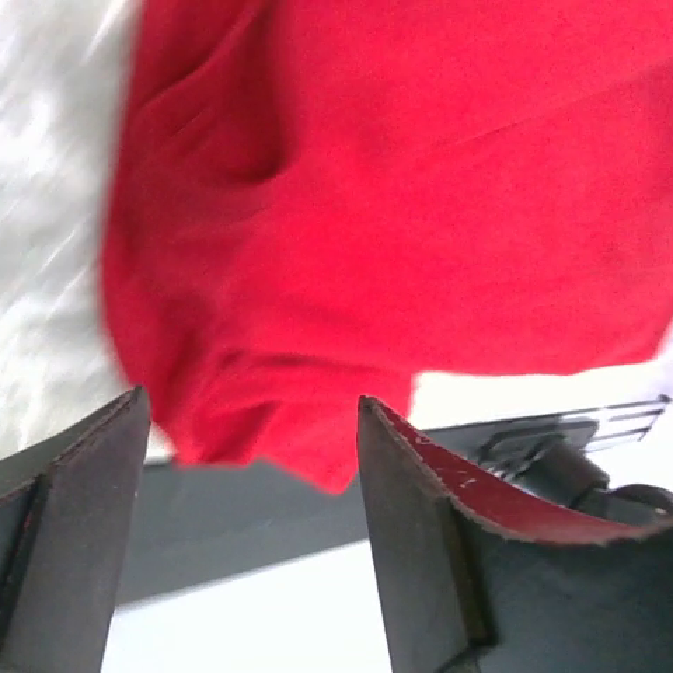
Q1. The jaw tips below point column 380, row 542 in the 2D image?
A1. No.

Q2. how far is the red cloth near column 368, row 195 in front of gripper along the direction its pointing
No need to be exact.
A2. Estimated 133 mm.

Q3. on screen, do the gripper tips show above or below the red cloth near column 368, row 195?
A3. In the image, the gripper tips are below the red cloth near column 368, row 195.

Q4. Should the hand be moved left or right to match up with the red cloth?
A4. Pretty sure it's right.

